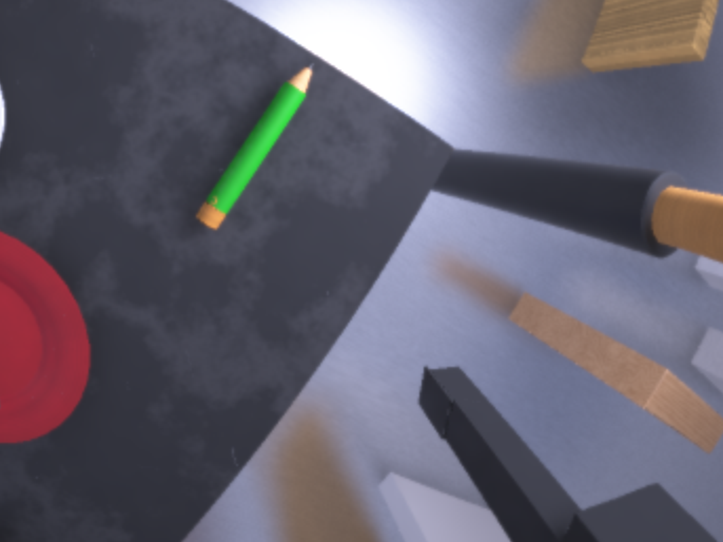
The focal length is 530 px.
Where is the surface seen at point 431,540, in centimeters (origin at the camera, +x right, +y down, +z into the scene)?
(23.6, 75.1, 138.1)

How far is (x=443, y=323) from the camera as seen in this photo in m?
1.591

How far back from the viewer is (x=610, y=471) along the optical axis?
2.056 m

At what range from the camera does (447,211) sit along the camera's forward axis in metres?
1.502

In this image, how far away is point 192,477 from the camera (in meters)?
0.452

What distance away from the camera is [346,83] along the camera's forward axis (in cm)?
40.0

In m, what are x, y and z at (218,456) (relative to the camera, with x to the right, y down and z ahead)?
(-0.120, 0.171, 0.453)

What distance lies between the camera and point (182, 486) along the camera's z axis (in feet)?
1.483

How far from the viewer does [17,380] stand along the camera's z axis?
1.244 feet

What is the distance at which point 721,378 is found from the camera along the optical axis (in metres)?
1.869
